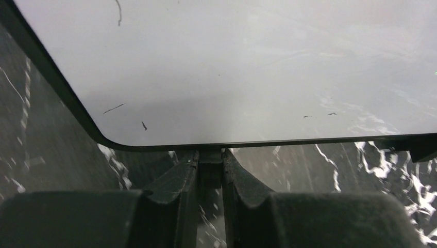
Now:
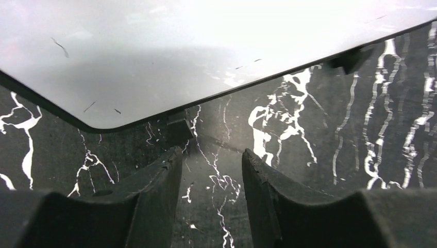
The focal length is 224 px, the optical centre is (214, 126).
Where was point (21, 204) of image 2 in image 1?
on the gripper
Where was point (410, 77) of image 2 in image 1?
out of view
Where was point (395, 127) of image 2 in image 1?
out of view
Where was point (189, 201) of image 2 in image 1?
out of view
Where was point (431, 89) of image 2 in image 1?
out of view
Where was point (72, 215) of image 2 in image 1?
on the gripper
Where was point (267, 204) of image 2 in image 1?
on the gripper
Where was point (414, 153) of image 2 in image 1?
out of view
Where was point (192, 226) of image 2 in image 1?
out of view
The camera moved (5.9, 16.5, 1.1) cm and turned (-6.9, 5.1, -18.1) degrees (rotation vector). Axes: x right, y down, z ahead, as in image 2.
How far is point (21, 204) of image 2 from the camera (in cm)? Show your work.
Same point in image 1: it moves with the camera, so can't triangulate
Estimated depth ~ 3.2 cm
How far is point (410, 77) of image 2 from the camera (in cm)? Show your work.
Same point in image 1: out of view, so can't triangulate
Estimated depth ~ 23.1 cm
